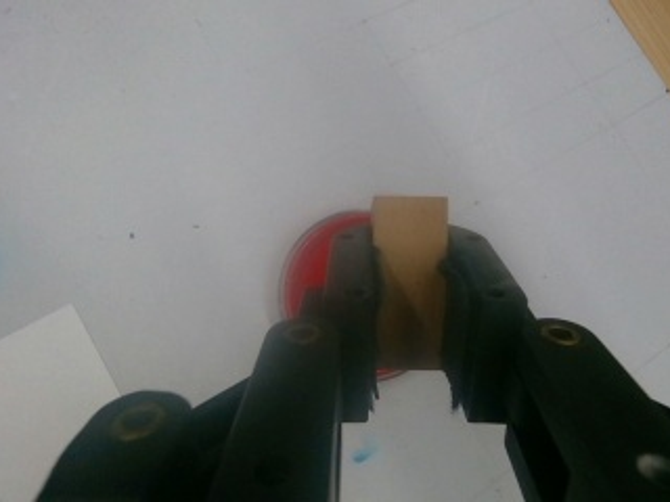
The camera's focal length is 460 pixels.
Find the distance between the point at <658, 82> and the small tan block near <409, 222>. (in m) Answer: 0.271 m
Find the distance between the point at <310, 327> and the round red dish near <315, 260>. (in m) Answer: 0.136 m
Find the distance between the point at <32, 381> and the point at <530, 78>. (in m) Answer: 0.295 m
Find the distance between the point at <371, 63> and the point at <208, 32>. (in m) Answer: 0.087 m
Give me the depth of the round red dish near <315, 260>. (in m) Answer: 0.211 m
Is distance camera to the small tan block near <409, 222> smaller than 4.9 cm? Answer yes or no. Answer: no
